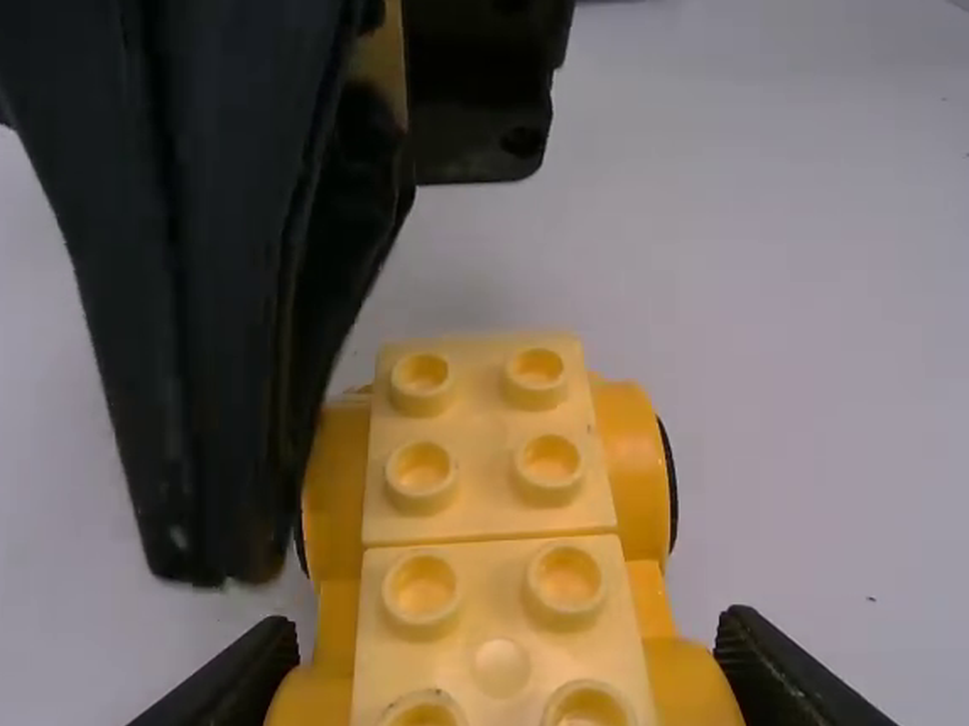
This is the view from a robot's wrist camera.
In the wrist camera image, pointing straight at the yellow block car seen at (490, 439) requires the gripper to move up.
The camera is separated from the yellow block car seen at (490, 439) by 89 mm.
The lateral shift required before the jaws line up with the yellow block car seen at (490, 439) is 2 mm left.
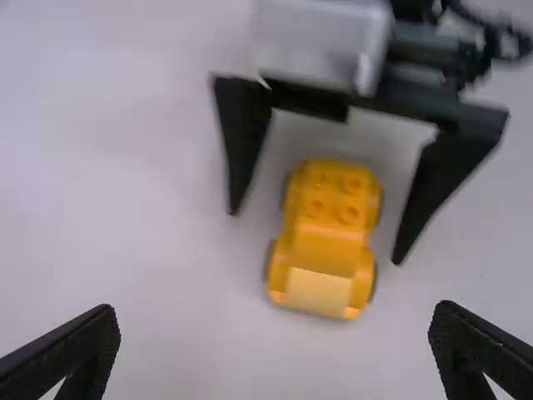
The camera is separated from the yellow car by 159 mm.
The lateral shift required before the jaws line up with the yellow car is 25 mm right.
